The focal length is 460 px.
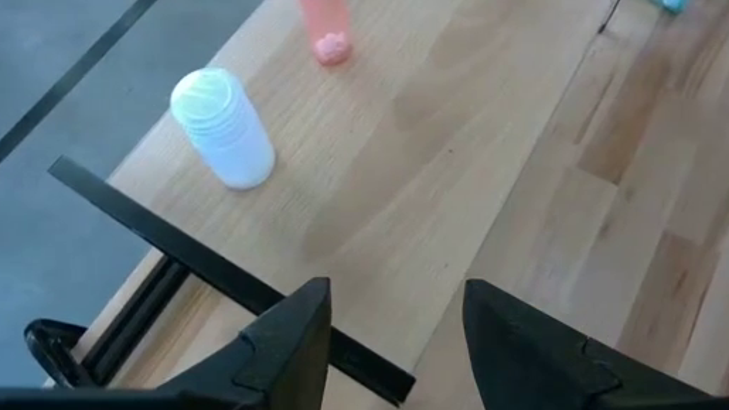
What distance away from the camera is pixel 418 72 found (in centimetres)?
26.6

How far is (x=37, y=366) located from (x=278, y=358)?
1.47 metres

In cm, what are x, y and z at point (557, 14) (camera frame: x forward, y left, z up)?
(27.5, -11.5, 11.3)

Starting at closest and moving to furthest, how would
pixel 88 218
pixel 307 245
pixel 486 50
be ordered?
pixel 307 245, pixel 486 50, pixel 88 218

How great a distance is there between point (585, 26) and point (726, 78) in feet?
0.82

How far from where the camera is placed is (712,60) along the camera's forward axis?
0.43 meters

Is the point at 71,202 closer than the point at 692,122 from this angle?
No

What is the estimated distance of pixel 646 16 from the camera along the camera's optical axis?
456 mm

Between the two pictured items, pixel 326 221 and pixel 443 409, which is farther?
pixel 443 409

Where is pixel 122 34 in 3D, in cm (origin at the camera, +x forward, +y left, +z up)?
(166.9, 87.7, 61.7)

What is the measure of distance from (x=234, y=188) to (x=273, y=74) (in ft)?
0.25

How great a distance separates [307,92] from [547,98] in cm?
13.3

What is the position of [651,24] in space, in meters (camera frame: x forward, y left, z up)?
(0.451, -0.281, 0.176)

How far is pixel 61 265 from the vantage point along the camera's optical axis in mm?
1306

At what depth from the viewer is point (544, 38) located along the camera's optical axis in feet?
0.88

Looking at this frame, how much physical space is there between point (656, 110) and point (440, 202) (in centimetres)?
29.8

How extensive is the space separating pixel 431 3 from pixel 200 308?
0.28 metres

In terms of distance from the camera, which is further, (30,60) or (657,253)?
(30,60)

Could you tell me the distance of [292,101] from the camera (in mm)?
266

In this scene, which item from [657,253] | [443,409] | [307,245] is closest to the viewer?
[307,245]

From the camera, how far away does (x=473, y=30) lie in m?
0.28

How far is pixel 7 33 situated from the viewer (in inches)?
67.49

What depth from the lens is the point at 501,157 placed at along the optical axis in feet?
0.78
